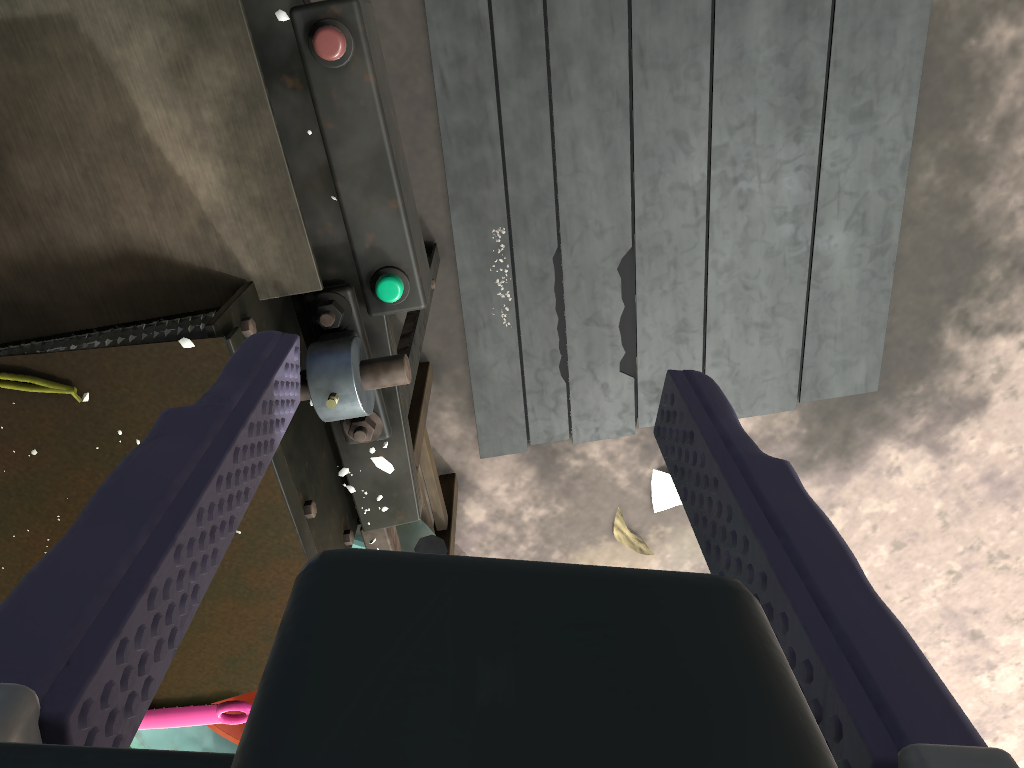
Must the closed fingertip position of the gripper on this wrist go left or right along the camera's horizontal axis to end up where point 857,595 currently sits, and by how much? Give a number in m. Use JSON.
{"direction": "right", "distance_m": 0.054}

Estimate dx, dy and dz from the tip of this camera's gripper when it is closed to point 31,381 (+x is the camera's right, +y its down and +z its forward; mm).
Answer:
(-233, -1, 203)

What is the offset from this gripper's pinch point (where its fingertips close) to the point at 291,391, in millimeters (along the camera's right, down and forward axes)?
(-40, 1, -12)

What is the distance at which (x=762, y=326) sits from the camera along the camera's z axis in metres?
1.276

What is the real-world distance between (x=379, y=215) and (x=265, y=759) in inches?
17.05

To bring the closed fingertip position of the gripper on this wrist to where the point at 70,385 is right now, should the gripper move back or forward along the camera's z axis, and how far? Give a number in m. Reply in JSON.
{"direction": "forward", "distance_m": 0.208}

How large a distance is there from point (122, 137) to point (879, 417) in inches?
52.02

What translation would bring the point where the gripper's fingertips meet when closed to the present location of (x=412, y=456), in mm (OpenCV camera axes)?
(-65, 52, 365)

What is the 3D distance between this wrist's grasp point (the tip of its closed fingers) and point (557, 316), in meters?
1.098

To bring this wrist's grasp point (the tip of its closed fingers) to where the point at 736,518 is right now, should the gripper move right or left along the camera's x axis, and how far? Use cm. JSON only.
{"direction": "right", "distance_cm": 4.3}

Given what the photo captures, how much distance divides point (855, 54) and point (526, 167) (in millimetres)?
508

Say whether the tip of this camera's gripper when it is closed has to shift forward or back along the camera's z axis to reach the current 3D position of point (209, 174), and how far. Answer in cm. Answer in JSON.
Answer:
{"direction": "forward", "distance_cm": 23.8}

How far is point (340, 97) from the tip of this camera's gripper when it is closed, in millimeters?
309

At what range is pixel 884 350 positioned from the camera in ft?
4.287

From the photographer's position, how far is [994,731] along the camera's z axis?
1.733m

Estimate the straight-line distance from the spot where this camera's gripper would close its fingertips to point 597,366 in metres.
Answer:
1.142

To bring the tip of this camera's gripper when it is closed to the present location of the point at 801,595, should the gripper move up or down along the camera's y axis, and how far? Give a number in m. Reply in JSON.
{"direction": "down", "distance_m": 0.028}

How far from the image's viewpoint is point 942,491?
143.9 cm

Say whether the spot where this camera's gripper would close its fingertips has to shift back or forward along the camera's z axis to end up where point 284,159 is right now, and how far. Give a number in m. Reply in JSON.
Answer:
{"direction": "forward", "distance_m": 0.236}

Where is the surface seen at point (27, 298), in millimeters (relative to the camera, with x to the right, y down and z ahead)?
(-282, -50, 434)
